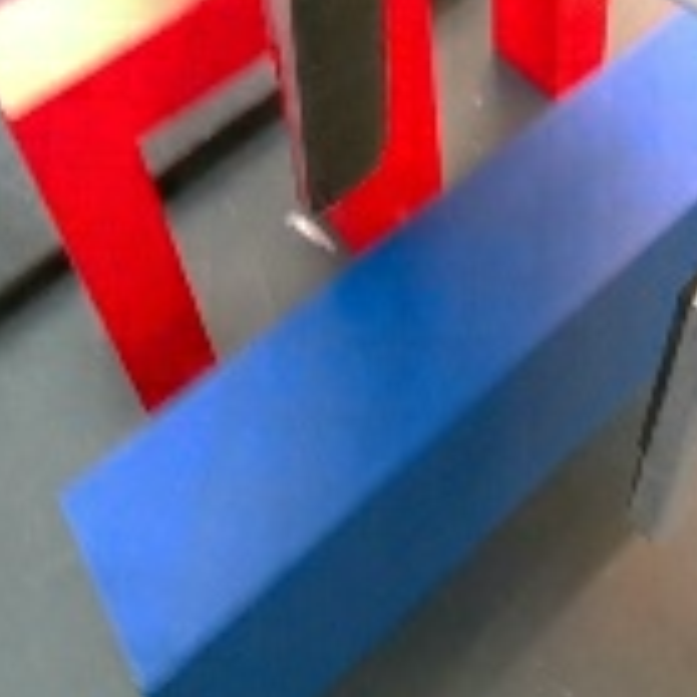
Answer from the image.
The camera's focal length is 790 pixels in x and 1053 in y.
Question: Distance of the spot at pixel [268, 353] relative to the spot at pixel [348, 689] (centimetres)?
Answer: Somewhere around 5.3 centimetres.

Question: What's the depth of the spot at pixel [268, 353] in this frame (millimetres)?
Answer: 155 millimetres.

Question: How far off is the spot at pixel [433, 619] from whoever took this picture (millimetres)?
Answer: 160 millimetres, roughly.

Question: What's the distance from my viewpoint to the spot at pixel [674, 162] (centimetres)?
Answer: It's roughly 16.3 centimetres from the lens.

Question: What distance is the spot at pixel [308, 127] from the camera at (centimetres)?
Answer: Close to 18.4 centimetres.

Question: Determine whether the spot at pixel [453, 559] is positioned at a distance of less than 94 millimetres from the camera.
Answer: No

